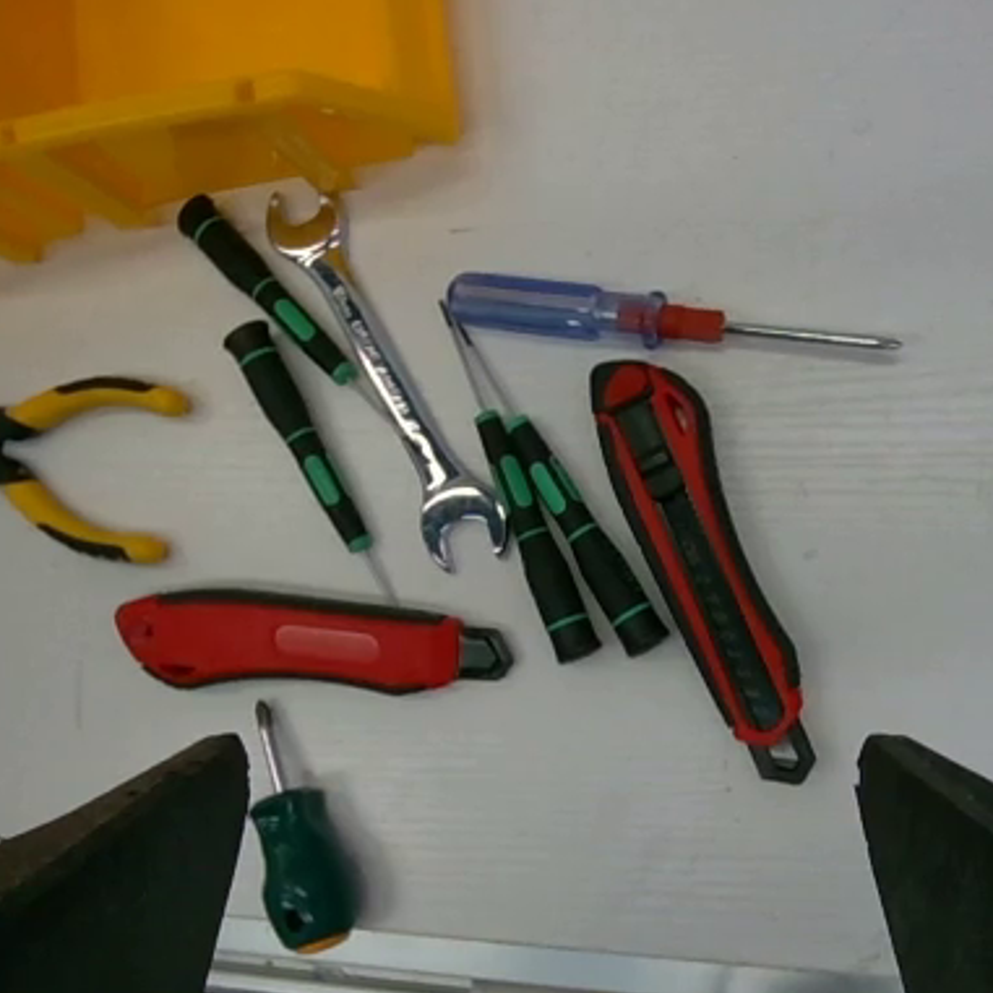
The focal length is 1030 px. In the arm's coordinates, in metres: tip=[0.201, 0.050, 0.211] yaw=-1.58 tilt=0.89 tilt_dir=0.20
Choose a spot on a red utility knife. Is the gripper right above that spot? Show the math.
Red utility knife: at (191, 639)
Where the gripper would land: (711, 682)
Gap right in the image ≈ -0.199 m
Gap up in the image ≈ 0.016 m
Image right, in the arm's axes = (cos(yaw), sin(yaw)) = (cos(-1.58), sin(-1.58)) = (-0.009, -1.000)
Image up, in the arm's axes = (-sin(yaw), cos(yaw)) = (1.000, -0.009)
Move = gap right × image right + gap up × image up = -0.199 × (-0.009, -1.000) + 0.016 × (1.000, -0.009) = (0.018, 0.199) m
Target = tip + move = (0.201, 0.050) + (0.018, 0.199) = (0.219, 0.249) m
Distance to move = √(0.018² + 0.199²) = 0.200 m
Lined up (within 0.02 m)? 0.200 ≥ 0.02, so no
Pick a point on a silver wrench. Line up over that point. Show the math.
Silver wrench: at (452, 496)
Where the gripper would land: (711, 682)
Gap right in the image ≈ -0.098 m
Gap up in the image ≈ 0.069 m
Image right, in the arm's axes = (cos(yaw), sin(yaw)) = (cos(-1.58), sin(-1.58)) = (-0.009, -1.000)
Image up, in the arm's axes = (-sin(yaw), cos(yaw)) = (1.000, -0.009)
Move = gap right × image right + gap up × image up = -0.098 × (-0.009, -1.000) + 0.069 × (1.000, -0.009) = (0.070, 0.097) m
Target = tip + move = (0.201, 0.050) + (0.070, 0.097) = (0.271, 0.147) m
Distance to move = √(0.070² + 0.097²) = 0.120 m
Lined up already (within 0.02 m)? 0.120 ≥ 0.02, so no
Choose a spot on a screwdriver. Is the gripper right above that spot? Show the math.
Screwdriver: at (486, 301)
Where the gripper would land: (711, 682)
Gap right in the image ≈ -0.079 m
Gap up in the image ≈ 0.138 m
Image right, in the arm's axes = (cos(yaw), sin(yaw)) = (cos(-1.58), sin(-1.58)) = (-0.009, -1.000)
Image up, in the arm's axes = (-sin(yaw), cos(yaw)) = (1.000, -0.009)
Move = gap right × image right + gap up × image up = -0.079 × (-0.009, -1.000) + 0.138 × (1.000, -0.009) = (0.139, 0.078) m
Target = tip + move = (0.201, 0.050) + (0.139, 0.078) = (0.340, 0.128) m
Distance to move = √(0.139² + 0.078²) = 0.159 m
Lined up (within 0.02 m)? 0.159 ≥ 0.02, so no
